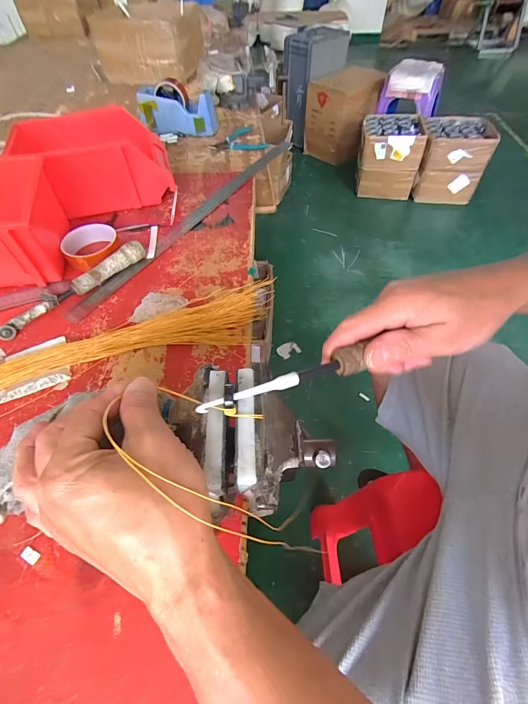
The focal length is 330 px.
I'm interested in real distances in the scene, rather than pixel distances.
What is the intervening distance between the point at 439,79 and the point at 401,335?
7.830ft

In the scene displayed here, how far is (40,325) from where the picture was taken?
0.44 meters

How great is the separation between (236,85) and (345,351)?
1.14 m

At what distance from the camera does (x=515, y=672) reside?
0.28m

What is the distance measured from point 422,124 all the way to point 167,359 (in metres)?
2.29

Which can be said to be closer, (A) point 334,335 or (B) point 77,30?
(A) point 334,335

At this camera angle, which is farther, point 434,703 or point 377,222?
point 377,222

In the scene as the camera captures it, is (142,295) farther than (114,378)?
Yes

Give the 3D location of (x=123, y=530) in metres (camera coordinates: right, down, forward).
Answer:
(-0.064, 0.082, 0.150)

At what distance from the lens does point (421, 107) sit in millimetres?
1945

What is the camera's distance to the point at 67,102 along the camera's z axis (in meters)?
1.16

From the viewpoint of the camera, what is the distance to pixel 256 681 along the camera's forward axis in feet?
0.44

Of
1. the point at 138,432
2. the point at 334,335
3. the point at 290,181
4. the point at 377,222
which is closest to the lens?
the point at 138,432

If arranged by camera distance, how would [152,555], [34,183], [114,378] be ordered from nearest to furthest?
1. [152,555]
2. [114,378]
3. [34,183]

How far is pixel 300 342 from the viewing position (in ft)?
4.62

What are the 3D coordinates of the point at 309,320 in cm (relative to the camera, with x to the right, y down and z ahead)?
(20.3, -14.4, 147.6)

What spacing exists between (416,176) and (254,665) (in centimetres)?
233.9

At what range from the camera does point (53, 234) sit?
52.0 centimetres

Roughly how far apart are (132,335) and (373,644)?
0.42 metres

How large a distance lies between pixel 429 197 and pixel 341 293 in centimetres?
107.7

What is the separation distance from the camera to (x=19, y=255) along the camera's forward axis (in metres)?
0.43

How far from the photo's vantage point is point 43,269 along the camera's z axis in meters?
0.46

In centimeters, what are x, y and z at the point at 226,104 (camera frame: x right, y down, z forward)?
(-12.6, -81.8, 106.4)
